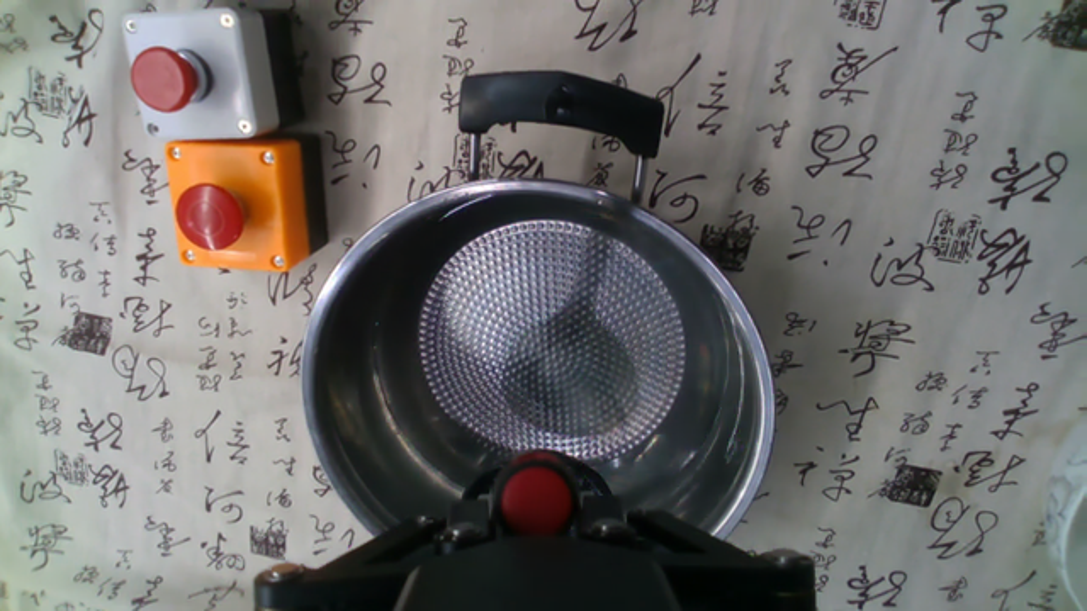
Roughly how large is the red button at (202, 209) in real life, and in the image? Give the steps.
True span ≈ 4.0 cm
Opposite edges: (184, 192), (235, 242)
Apparent span = √((235 − 184)² + (242 − 192)²) = 71 px
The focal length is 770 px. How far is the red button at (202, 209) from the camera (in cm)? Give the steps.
Depth = focal length × true span ÷ apparent span = 770 × 4.0 ÷ 71 = 43.4 cm
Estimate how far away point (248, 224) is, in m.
0.474
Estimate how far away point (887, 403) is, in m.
0.524
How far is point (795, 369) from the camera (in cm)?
52.4
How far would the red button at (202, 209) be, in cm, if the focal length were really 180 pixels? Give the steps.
Depth = focal length × true span ÷ apparent span = 180 × 4.0 ÷ 71 = 10.1 cm
